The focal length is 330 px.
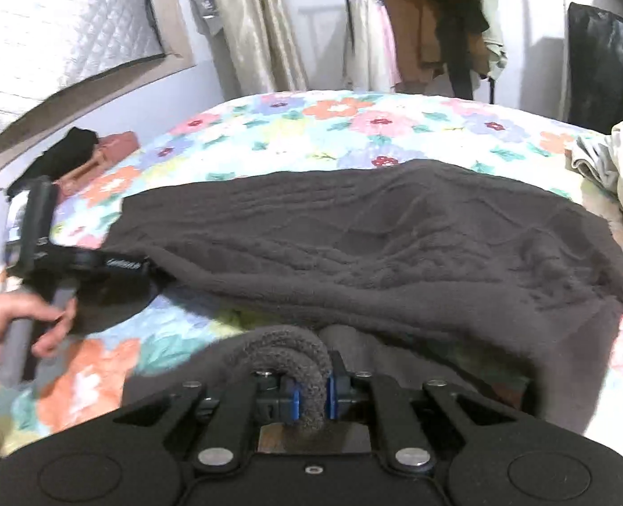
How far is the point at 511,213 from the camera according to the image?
321 mm

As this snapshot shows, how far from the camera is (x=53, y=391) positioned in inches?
10.53

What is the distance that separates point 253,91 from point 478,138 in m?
1.06

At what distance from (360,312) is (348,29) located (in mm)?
1281

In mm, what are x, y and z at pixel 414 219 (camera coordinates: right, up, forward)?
(94, 31, 294)

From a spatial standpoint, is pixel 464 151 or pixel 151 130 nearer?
pixel 464 151

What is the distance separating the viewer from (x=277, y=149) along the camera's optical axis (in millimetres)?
624

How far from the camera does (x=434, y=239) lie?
10.46 inches

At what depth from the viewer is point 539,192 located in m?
0.33

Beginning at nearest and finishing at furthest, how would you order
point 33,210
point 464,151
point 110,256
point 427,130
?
1. point 33,210
2. point 110,256
3. point 464,151
4. point 427,130

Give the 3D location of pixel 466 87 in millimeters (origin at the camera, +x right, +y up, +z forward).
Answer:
(526, 580, 959)

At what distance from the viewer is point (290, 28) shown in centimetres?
131.5

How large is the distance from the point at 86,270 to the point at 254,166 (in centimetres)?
38.1

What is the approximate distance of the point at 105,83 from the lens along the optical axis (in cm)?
96.8

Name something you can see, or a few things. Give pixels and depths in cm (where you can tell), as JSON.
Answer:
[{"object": "black bag", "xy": [606, 64]}, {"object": "floral bedspread", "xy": [342, 118], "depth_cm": 71.8}, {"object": "dark brown cable-knit sweater", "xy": [364, 243]}]

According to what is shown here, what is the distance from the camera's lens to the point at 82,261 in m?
0.25

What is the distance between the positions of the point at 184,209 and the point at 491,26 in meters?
1.05
